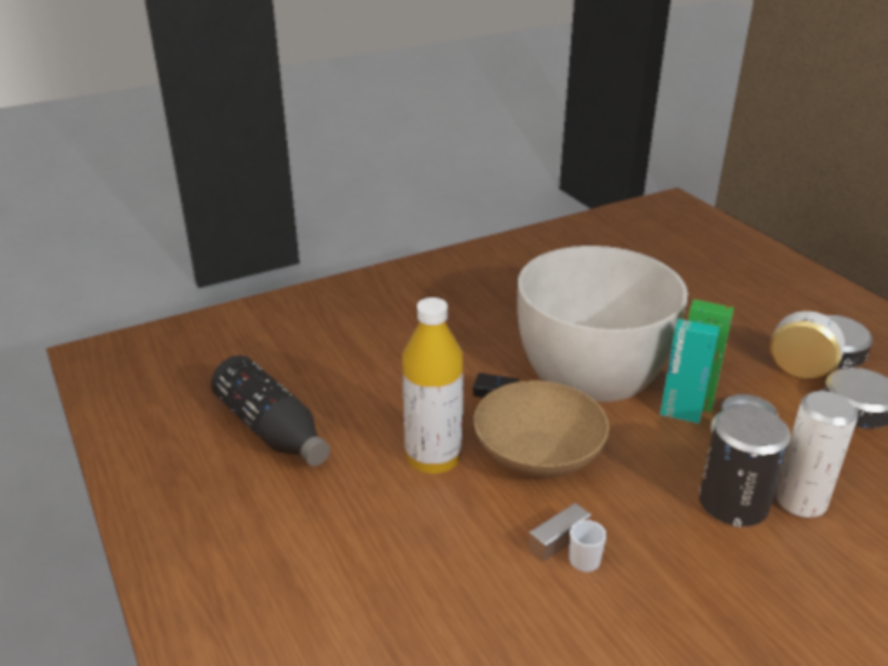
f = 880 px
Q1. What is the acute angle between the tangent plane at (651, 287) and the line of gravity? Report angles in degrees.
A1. 4 degrees

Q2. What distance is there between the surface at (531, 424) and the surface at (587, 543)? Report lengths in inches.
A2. 7.7 in

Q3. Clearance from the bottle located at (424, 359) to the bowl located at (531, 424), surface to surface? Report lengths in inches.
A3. 0.6 in

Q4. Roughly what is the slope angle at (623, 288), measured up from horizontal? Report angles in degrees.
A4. 82 degrees

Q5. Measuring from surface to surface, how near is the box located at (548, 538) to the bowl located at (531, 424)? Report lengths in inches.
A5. 1.5 in

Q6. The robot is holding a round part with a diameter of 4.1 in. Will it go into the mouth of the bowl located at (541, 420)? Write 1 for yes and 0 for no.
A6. 1

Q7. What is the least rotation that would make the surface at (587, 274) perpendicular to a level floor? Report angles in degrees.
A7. 5 degrees

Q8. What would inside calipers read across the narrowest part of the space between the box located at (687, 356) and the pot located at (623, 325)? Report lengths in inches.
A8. 0.4 in

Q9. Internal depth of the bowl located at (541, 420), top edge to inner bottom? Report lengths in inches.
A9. 1.8 in

